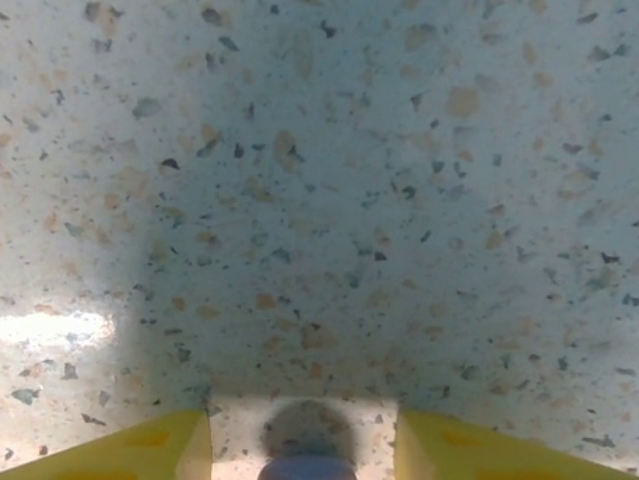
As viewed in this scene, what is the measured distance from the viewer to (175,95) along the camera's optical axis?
72 millimetres

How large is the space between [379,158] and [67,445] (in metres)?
0.073

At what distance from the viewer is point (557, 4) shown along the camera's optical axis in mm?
68

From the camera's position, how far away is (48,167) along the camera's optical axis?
7.5cm

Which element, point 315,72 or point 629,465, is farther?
point 629,465

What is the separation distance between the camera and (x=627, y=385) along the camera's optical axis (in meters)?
0.089

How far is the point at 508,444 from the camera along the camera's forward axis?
7.7 cm

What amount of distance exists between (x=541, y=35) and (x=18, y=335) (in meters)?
0.088

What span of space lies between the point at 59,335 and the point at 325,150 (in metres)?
0.052

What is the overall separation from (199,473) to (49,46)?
2.58 inches

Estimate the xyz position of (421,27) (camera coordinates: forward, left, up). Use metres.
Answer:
(0.069, -0.013, 0.027)

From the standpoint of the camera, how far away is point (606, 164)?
0.248ft

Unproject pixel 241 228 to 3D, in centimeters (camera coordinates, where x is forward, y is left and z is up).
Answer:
(7.9, 1.1, 0.2)

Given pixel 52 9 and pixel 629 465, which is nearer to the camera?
pixel 52 9

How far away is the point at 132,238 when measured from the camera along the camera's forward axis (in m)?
0.079

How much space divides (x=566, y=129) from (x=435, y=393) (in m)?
0.045

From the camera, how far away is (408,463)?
8.4 cm

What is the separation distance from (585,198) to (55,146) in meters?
0.074

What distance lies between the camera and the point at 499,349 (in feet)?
0.284

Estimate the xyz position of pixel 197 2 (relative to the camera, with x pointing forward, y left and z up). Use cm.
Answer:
(6.8, 1.5, 3.0)
